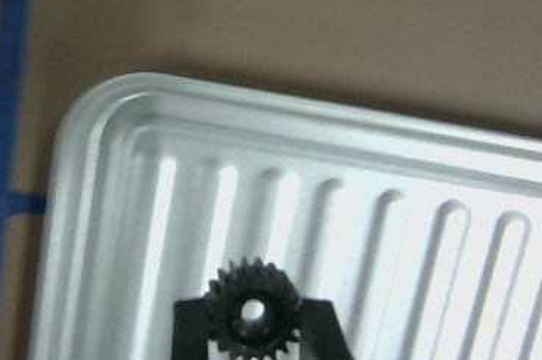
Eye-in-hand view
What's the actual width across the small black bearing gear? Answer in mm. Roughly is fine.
Maybe 20 millimeters.
